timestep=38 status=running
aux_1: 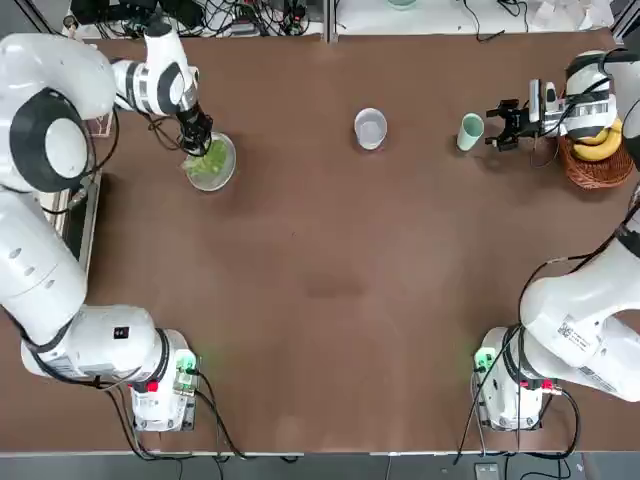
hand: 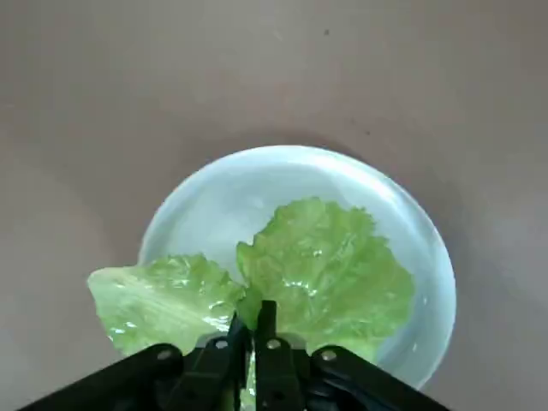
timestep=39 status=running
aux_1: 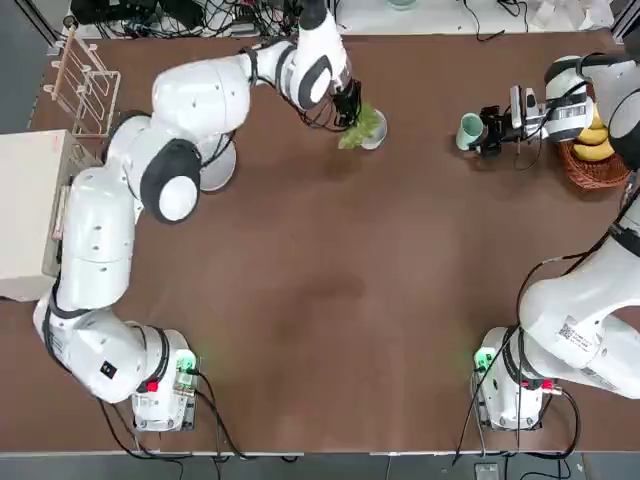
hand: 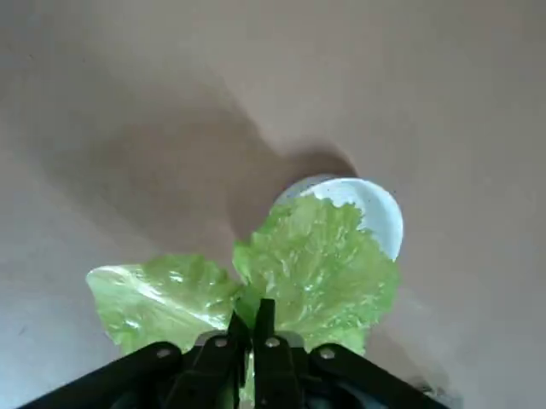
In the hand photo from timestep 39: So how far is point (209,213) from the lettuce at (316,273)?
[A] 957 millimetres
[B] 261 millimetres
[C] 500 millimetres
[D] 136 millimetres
D
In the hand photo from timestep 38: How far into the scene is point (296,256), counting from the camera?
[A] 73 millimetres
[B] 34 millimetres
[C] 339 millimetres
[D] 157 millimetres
D
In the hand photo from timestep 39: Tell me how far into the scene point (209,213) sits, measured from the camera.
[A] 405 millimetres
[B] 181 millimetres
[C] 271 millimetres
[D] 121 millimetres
C
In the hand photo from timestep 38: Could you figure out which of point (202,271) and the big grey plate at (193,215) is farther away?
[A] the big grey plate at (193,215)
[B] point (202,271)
A
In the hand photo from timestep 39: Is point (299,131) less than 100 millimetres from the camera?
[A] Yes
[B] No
B
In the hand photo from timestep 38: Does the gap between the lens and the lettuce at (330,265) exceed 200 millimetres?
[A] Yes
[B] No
B
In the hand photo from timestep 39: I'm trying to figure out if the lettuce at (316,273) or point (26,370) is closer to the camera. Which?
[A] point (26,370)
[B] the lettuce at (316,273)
B
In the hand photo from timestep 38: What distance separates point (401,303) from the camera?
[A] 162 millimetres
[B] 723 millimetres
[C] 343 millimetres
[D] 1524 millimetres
A
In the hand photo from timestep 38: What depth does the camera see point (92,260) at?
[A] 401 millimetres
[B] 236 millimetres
B
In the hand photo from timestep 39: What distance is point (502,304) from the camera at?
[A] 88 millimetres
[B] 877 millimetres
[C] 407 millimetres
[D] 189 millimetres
C
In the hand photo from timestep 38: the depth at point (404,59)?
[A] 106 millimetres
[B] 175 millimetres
B
